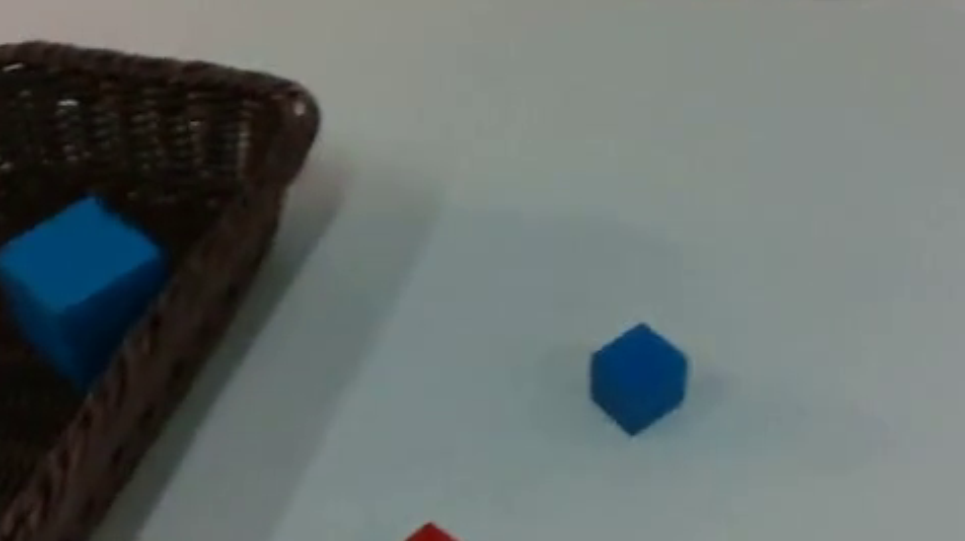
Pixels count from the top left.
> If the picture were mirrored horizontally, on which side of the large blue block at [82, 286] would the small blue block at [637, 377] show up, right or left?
left
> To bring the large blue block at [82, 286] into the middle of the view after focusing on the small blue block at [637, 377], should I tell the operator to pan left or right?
left
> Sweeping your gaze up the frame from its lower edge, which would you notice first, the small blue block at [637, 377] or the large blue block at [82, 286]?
the small blue block
